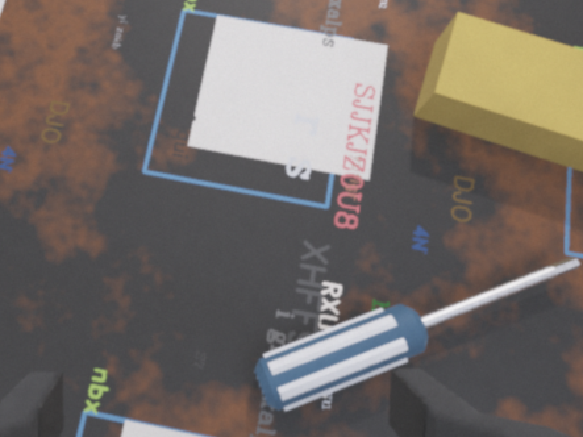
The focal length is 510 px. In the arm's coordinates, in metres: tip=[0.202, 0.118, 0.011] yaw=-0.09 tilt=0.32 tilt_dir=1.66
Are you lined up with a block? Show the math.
Block: at (536, 98)
Spot straight below the gripper: (226, 372)
Error right in the image ≈ 0.120 m
Error up in the image ≈ 0.101 m
Image right, in the arm's axes = (cos(yaw), sin(yaw)) = (cos(-0.09), sin(-0.09)) = (0.996, -0.090)
Image up, in the arm's axes = (-sin(yaw), cos(yaw)) = (0.090, 0.996)
Move = error right × image right + error up × image up = 0.120 × (0.996, -0.090) + 0.101 × (0.090, 0.996) = (0.129, 0.090) m
Target = tip + move = (0.202, 0.118) + (0.129, 0.090) = (0.331, 0.208) m
Length of the move = √(0.129² + 0.090²) = 0.157 m
Lined up (within 0.02 m)? 0.157 ≥ 0.02, so no
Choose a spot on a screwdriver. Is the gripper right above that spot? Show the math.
Screwdriver: at (369, 345)
Spot straight below the gripper: (226, 372)
Error right in the image ≈ 0.050 m
Error up in the image ≈ 0.011 m
Image right, in the arm's axes = (cos(yaw), sin(yaw)) = (cos(-0.09), sin(-0.09)) = (0.996, -0.090)
Image up, in the arm's axes = (-sin(yaw), cos(yaw)) = (0.090, 0.996)
Move = error right × image right + error up × image up = 0.050 × (0.996, -0.090) + 0.011 × (0.090, 0.996) = (0.051, 0.006) m
Target = tip + move = (0.202, 0.118) + (0.051, 0.006) = (0.253, 0.124) m
Length of the move = √(0.051² + 0.006²) = 0.051 m
Lined up (within 0.02 m)? 0.051 ≥ 0.02, so no
